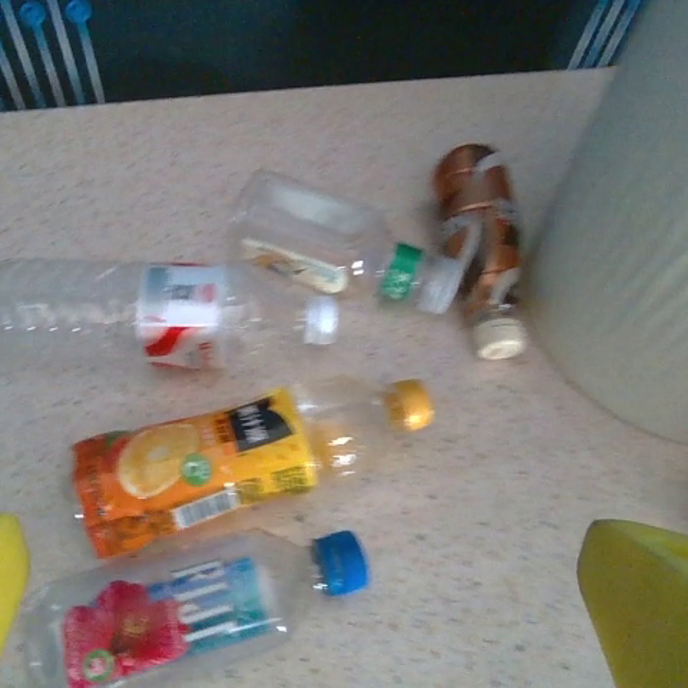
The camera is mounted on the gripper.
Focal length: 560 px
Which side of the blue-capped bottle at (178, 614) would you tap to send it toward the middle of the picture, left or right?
Left
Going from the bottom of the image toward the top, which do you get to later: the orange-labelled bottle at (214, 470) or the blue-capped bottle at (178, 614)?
The orange-labelled bottle
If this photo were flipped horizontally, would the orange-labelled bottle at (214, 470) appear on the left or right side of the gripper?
Right
